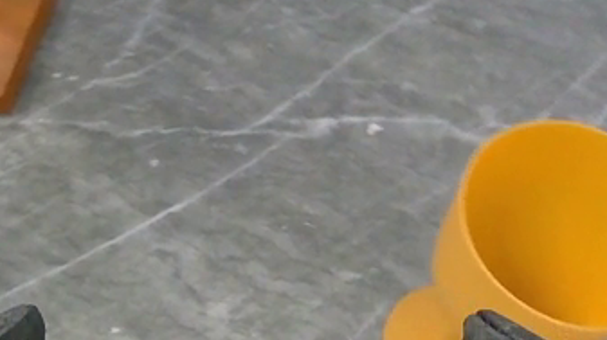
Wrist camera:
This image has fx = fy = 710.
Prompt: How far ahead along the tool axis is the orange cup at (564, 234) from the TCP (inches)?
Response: Roughly 4.5 inches ahead of the tips.

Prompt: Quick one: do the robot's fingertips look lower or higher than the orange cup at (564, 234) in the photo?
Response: In the photo, the robot's fingertips appear lower than the orange cup at (564, 234).

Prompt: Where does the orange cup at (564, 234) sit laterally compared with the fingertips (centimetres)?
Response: I'd say 12.6 centimetres to the right.

